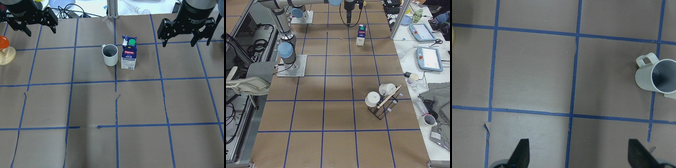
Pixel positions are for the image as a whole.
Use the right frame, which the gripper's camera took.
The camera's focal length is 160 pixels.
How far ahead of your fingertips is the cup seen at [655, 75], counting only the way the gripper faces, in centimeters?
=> 33.3 centimeters more.
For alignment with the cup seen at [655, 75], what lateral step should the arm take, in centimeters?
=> For the cup seen at [655, 75]: 25.5 centimeters to the right.
